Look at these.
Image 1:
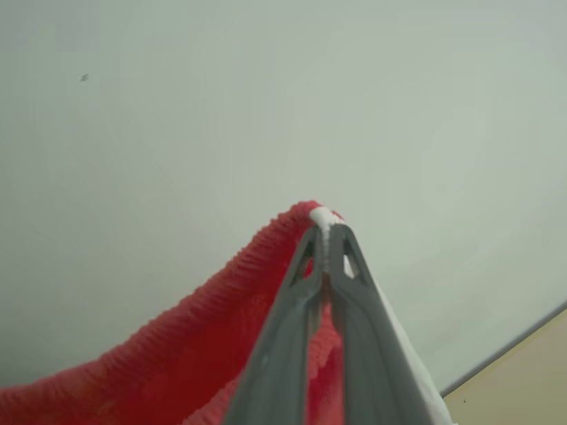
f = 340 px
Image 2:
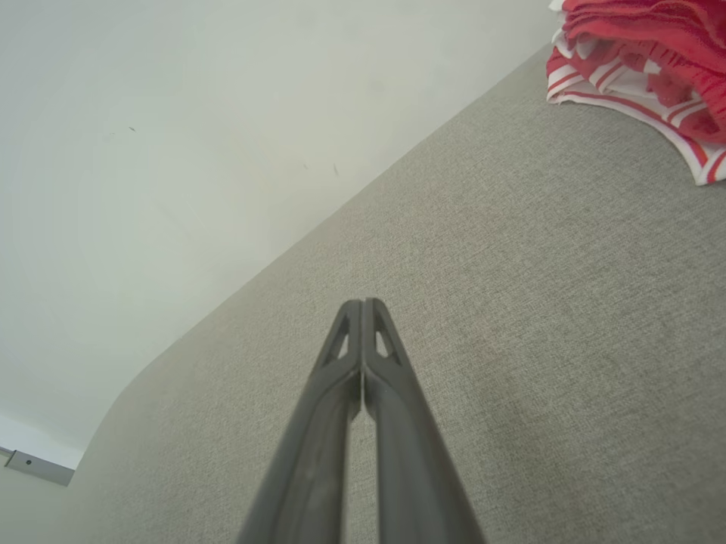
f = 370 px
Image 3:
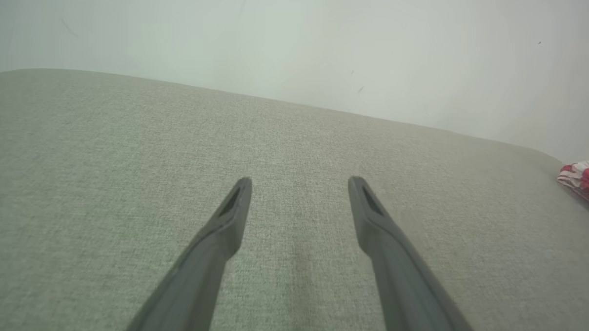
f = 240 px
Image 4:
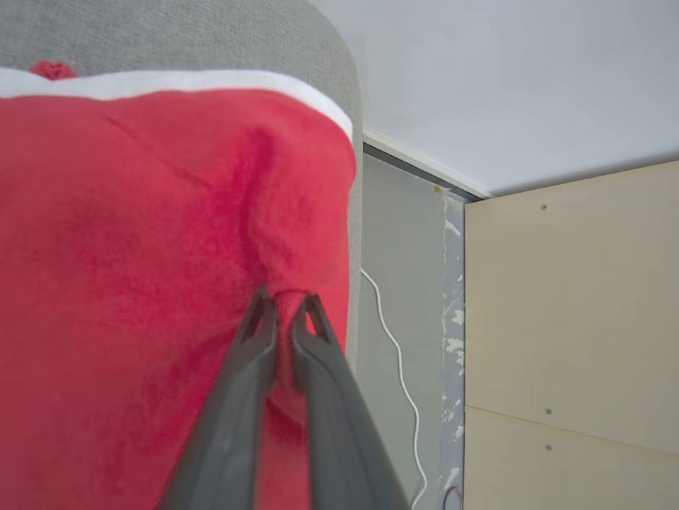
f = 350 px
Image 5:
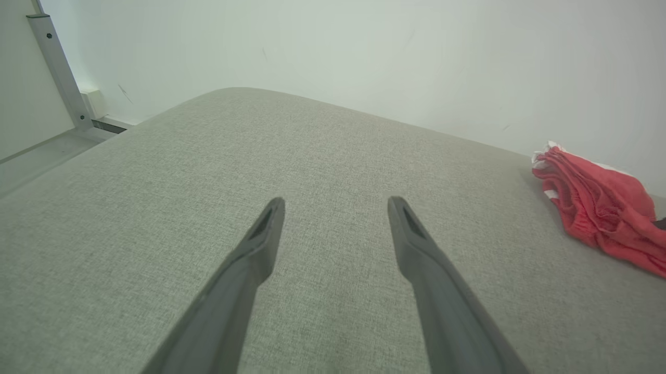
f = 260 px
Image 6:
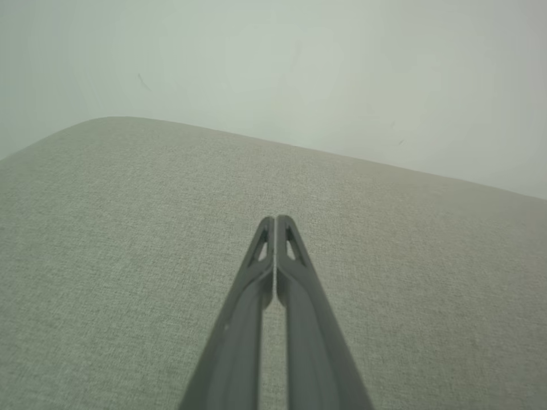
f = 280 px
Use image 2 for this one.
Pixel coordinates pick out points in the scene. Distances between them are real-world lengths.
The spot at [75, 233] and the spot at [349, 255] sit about 60.1 cm from each other.
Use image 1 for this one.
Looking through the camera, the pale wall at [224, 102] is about 38.3 cm away.
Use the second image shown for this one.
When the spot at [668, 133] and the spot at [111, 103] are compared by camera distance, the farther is the spot at [111, 103].
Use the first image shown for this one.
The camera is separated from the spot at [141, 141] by 37.8 cm.
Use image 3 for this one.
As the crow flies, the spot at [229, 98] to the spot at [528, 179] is 43.4 cm.
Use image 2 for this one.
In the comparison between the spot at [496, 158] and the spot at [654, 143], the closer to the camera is the spot at [654, 143].
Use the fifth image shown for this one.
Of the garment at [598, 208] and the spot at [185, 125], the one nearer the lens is the garment at [598, 208].
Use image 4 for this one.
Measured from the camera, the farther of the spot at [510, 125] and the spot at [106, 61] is the spot at [510, 125].
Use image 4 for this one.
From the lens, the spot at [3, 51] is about 15.1 cm away.
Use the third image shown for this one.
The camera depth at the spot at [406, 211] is 20.1 cm.
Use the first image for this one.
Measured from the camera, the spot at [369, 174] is 46.7 cm away.
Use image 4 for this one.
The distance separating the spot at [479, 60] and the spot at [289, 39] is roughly 36.1 cm.
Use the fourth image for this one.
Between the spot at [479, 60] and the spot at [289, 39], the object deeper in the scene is the spot at [479, 60].
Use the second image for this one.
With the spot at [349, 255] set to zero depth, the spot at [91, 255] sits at 35.8 cm.
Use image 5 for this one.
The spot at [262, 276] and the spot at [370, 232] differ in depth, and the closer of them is the spot at [262, 276].
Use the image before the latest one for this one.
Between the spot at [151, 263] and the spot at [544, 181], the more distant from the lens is the spot at [544, 181].
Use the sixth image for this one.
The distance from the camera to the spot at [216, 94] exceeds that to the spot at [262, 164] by 24.2 cm.
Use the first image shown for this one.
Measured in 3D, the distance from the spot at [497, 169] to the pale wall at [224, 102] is 44.6 cm.
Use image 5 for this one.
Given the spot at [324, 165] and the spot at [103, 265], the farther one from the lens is the spot at [324, 165].
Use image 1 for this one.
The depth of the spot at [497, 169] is 51.8 cm.
